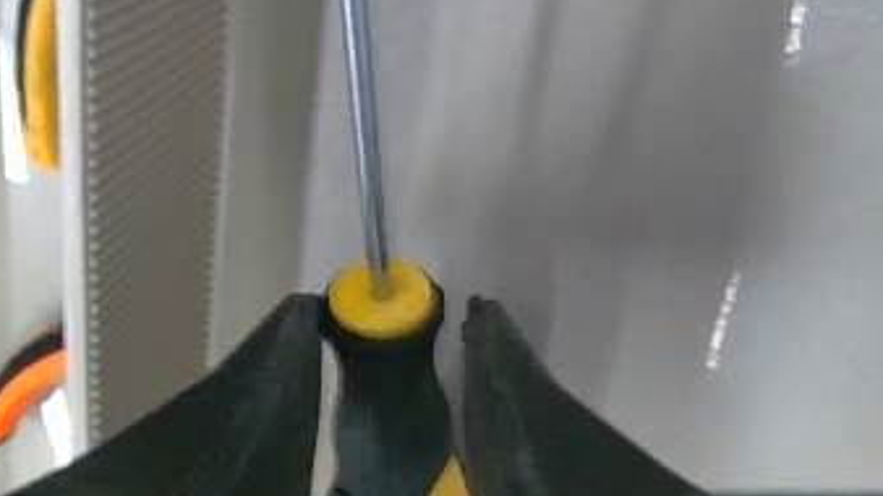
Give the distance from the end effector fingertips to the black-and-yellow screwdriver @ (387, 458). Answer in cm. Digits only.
1.9

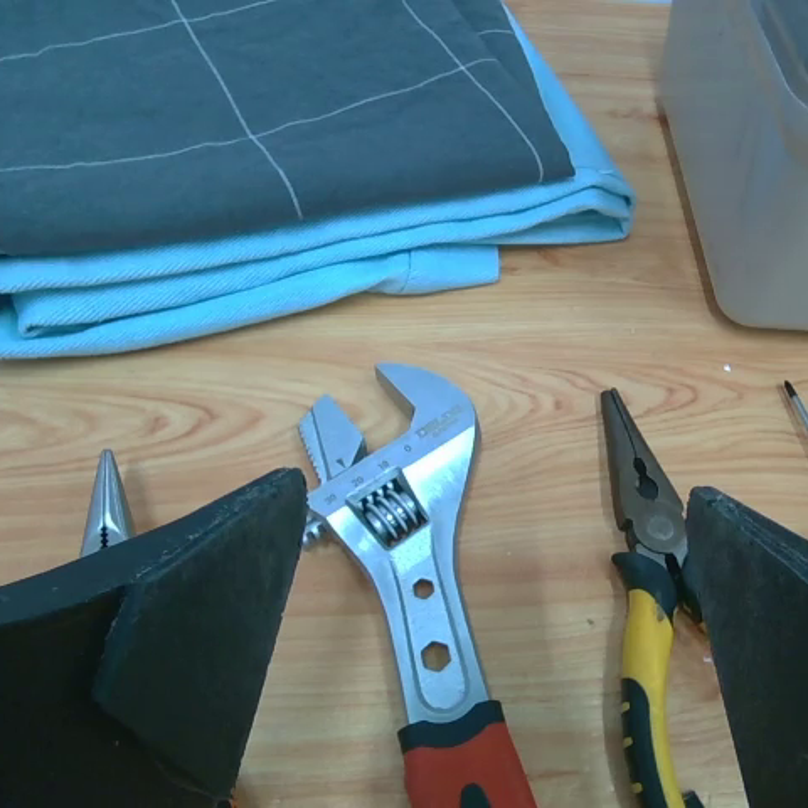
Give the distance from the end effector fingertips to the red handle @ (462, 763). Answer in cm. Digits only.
7.8

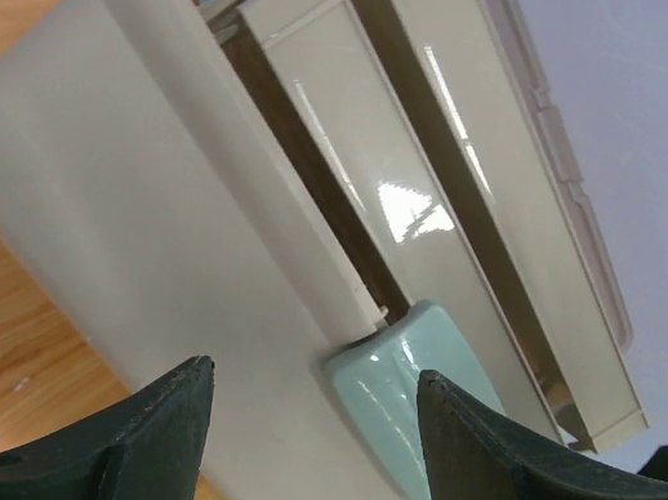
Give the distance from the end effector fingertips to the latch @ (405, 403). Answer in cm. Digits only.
6.4

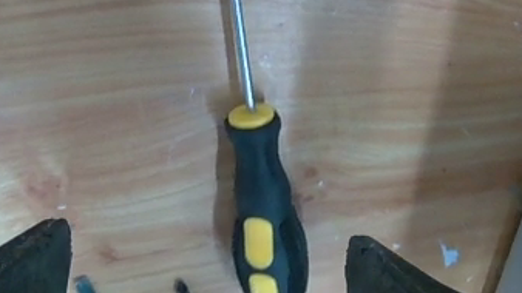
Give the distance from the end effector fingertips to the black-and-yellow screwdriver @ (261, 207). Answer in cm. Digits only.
5.2

